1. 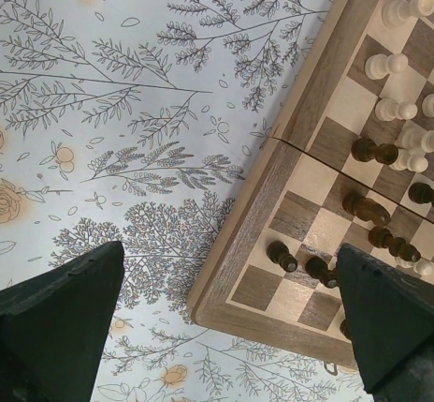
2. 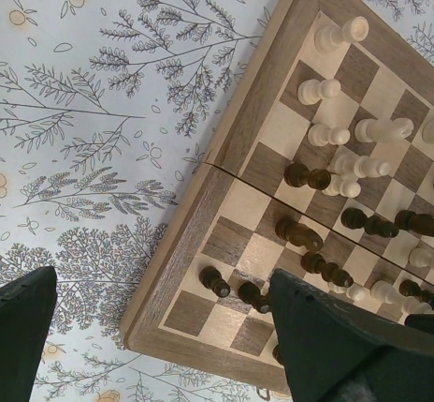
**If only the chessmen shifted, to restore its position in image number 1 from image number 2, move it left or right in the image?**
Right

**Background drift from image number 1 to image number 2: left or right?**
Left

